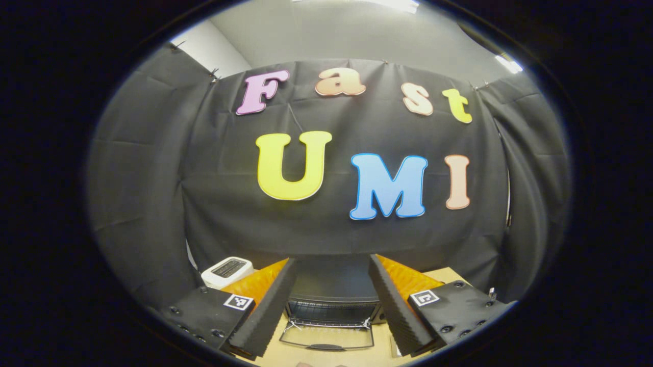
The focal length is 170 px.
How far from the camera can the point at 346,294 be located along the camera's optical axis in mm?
359

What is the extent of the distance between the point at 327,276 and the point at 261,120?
81.8cm

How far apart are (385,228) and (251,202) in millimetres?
611

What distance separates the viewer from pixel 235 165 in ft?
2.27

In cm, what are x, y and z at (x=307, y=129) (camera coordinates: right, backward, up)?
(-9.1, -69.0, 29.3)

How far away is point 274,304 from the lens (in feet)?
0.25

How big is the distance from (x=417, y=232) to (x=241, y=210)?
83.4 centimetres

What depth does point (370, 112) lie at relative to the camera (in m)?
0.67

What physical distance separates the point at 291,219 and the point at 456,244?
901 millimetres

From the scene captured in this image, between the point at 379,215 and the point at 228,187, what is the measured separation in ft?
2.34

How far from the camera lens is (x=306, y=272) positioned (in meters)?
0.49

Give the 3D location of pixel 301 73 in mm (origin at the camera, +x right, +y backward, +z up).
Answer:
(-148, -695, 720)

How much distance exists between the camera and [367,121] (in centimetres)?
67.1

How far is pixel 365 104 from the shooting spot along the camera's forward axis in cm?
66.9

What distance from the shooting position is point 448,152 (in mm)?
650

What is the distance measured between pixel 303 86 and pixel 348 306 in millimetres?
1038

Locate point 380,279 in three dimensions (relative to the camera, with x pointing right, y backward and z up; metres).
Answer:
(0.041, -0.103, -0.082)

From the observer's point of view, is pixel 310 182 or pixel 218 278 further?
pixel 310 182

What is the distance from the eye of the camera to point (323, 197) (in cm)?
67.6

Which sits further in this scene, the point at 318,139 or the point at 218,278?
the point at 318,139
